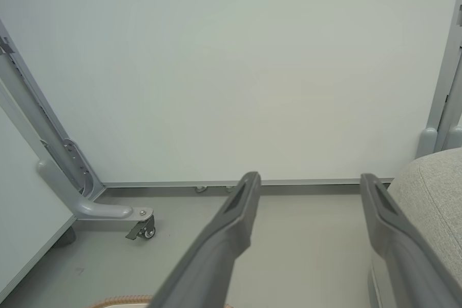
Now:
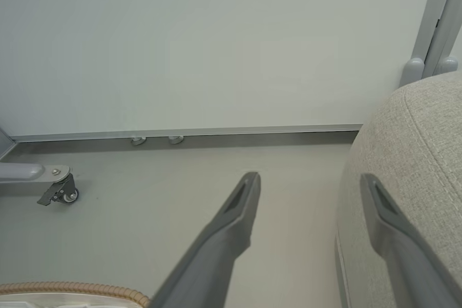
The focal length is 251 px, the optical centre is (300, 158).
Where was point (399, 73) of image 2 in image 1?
[416, 140]
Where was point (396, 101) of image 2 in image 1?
[413, 170]
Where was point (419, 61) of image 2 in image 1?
[432, 130]
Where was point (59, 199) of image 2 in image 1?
[142, 235]
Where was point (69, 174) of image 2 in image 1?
[152, 215]
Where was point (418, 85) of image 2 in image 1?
[428, 160]
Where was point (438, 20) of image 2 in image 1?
[447, 96]
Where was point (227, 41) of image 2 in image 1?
[284, 117]
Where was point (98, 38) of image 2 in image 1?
[191, 115]
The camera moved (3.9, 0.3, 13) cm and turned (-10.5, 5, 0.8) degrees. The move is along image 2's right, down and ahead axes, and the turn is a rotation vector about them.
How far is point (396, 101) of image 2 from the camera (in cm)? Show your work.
In image 1: (413, 170)
Lens distortion: small
Without the rotation = (413, 170) rotated by (10.5, -5, -0.8) degrees = (388, 123)
Shift in y = 123 - 101 = 22 px
Pixels from centre = 123 - 158 = -35 px
Depth = (focal length * move down - pixels from centre * move ahead) / shift = (251 * 0.3 - (-35) * 13) / 22 = (75.3 - (-455)) / 22 = 530.3 / 22 = 24.1 cm
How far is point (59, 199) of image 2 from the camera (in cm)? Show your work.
In image 1: (142, 235)
Lens distortion: too large to triangulate
Depth: about 51.5 cm
